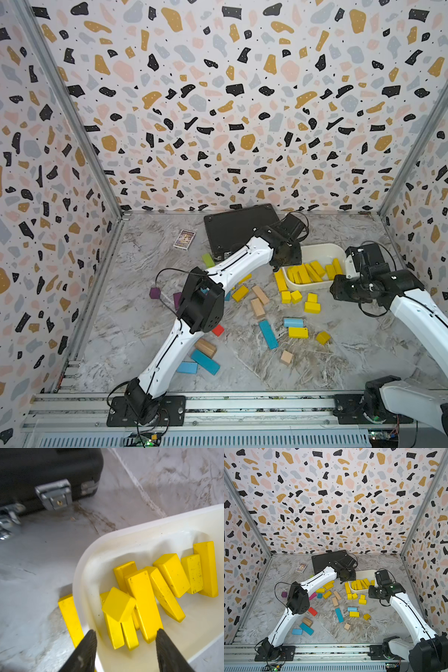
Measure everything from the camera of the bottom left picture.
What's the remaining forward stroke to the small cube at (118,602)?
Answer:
1.7 inches.
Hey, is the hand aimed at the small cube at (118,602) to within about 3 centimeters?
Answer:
Yes.
